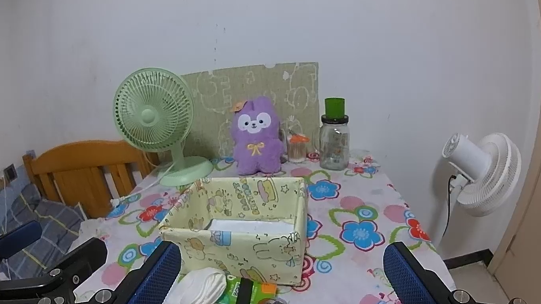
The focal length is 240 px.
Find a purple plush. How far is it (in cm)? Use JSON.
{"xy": [258, 150], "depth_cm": 63.9}
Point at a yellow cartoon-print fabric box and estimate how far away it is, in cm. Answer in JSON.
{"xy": [260, 257], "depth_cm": 29.7}
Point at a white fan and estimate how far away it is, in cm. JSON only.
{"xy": [489, 166], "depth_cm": 55.0}
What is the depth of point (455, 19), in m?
0.55
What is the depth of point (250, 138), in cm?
64.3
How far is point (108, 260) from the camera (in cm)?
36.8
